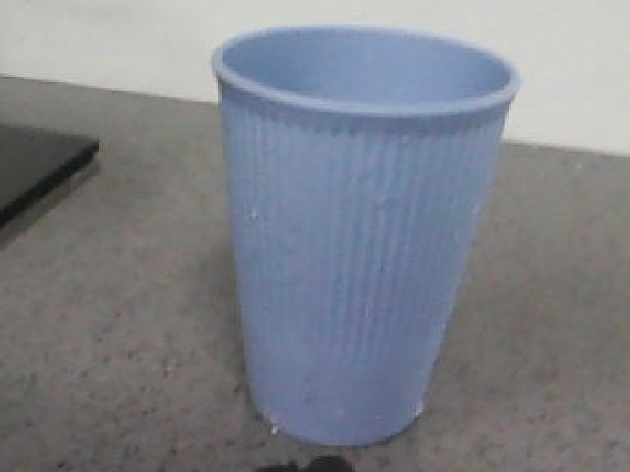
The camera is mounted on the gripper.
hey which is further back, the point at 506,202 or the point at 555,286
The point at 506,202
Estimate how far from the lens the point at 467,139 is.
0.216 m
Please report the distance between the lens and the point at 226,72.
0.230 m
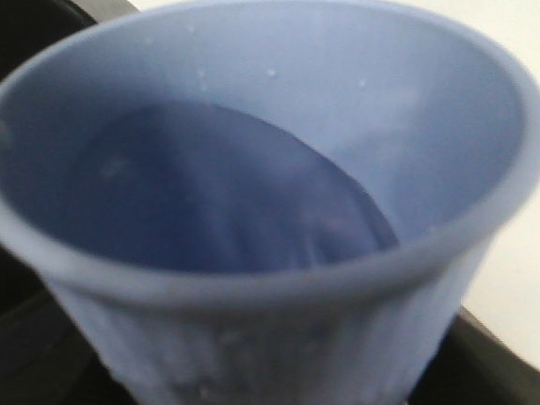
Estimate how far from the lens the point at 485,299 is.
0.399 m
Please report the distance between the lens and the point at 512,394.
0.071 m
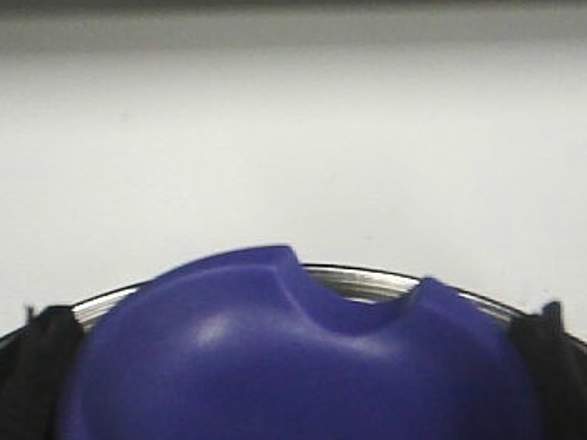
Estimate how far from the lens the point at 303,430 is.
0.103 m
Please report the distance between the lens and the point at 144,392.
0.103 m
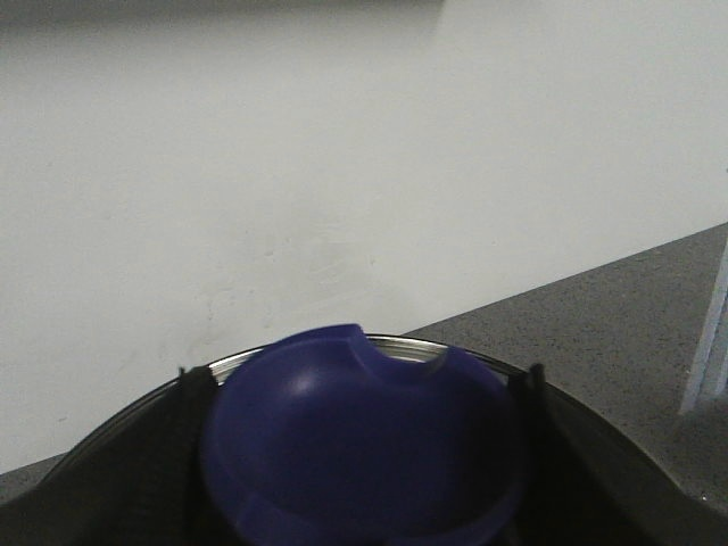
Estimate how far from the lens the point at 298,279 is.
0.399 m
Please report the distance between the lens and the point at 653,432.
0.367 m
